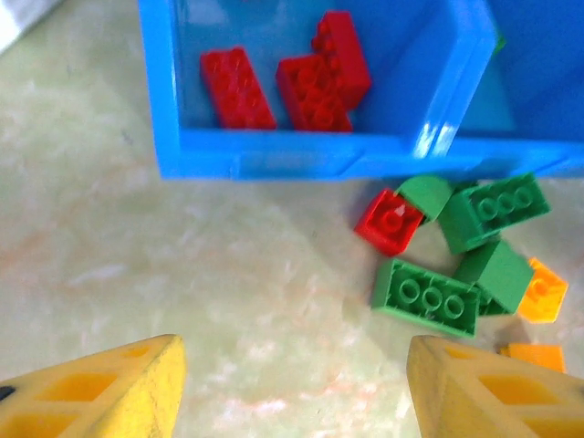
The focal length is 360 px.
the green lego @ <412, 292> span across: 3.4 centimeters
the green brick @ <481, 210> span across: 3.1 centimeters
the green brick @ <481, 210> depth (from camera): 22.9 centimeters
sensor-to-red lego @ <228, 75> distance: 23.4 centimeters
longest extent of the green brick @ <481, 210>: 6.9 centimeters
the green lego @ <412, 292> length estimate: 6.7 centimeters
